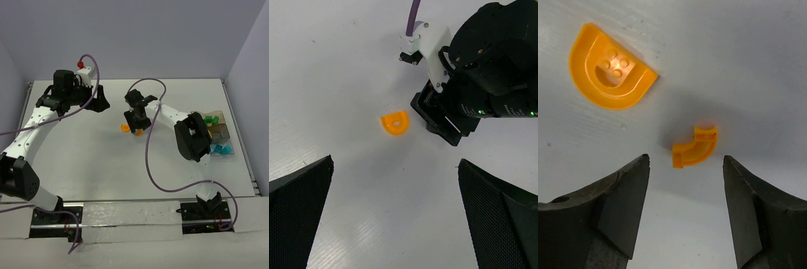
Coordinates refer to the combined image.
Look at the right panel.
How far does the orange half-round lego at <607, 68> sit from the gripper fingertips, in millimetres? Around 75 millimetres, I'd say.
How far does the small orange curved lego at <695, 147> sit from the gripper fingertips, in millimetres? Around 17 millimetres, I'd say.
